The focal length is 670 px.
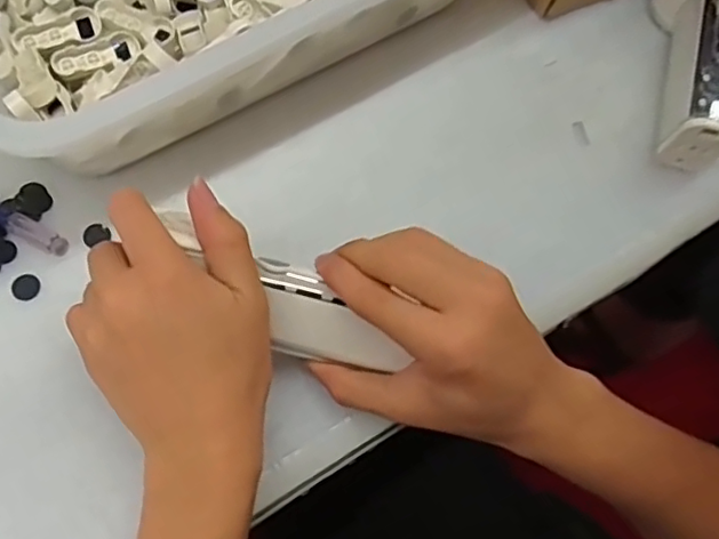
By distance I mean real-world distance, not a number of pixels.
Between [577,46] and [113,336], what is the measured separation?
35.1 cm

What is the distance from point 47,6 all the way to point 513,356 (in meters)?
0.32

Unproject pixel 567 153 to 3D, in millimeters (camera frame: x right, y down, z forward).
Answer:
(120, -66, 431)

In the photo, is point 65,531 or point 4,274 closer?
point 65,531

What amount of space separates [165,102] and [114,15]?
8.0 cm

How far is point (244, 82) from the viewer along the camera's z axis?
0.37 meters

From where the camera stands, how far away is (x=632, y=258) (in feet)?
1.33

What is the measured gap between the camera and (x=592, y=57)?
0.46 m

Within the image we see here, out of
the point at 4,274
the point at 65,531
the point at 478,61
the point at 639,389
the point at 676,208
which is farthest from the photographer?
the point at 639,389

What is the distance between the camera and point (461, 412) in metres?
0.30

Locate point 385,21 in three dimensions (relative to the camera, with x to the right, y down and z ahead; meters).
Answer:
(0.012, -0.144, 0.418)

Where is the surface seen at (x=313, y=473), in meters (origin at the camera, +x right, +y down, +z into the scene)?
(-0.024, 0.102, 0.322)

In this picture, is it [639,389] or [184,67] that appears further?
[639,389]

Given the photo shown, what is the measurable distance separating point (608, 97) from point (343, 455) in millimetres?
277

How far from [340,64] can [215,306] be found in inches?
9.10

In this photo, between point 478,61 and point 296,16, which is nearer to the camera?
point 296,16

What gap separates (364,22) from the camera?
1.327 ft

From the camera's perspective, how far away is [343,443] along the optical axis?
32.8cm

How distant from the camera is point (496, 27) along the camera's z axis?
1.553 ft

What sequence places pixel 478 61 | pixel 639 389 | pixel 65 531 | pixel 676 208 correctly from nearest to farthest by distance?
1. pixel 65 531
2. pixel 676 208
3. pixel 478 61
4. pixel 639 389

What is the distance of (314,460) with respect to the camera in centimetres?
32.4

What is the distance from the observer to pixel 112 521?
0.29 m

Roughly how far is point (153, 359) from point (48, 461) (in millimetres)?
101
